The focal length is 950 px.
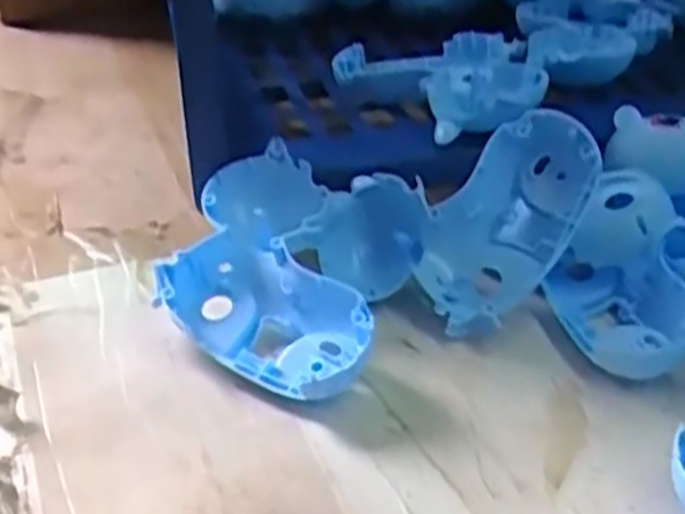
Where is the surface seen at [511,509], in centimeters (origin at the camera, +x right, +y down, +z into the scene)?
(7.2, 10.8, 40.8)

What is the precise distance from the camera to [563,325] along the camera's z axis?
0.505 m

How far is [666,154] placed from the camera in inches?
21.95

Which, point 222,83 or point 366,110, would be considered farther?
point 366,110

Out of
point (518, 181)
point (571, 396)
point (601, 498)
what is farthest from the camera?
point (518, 181)

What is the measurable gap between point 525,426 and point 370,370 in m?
0.080

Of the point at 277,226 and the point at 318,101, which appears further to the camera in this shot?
the point at 318,101

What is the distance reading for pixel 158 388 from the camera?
0.464 meters

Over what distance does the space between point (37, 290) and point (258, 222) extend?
13.6 cm

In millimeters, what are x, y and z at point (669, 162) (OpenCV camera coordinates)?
(189, -55, 555)

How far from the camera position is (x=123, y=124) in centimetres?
68.5

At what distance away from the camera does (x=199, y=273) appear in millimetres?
511

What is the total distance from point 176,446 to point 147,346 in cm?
8.0

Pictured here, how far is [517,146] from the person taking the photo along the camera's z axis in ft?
1.721

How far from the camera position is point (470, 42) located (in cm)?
66.1

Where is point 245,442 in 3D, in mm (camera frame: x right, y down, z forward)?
(-44, 85, 433)

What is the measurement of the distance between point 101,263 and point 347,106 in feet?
0.700

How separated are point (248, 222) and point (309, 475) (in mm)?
155

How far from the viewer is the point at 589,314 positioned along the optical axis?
0.525 m

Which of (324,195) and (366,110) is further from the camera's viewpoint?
(366,110)

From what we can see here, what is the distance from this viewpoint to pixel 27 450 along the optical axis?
16.78 inches

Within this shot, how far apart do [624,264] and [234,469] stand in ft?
0.826

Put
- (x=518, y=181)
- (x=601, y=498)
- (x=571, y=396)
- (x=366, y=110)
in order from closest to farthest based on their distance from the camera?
(x=601, y=498), (x=571, y=396), (x=518, y=181), (x=366, y=110)
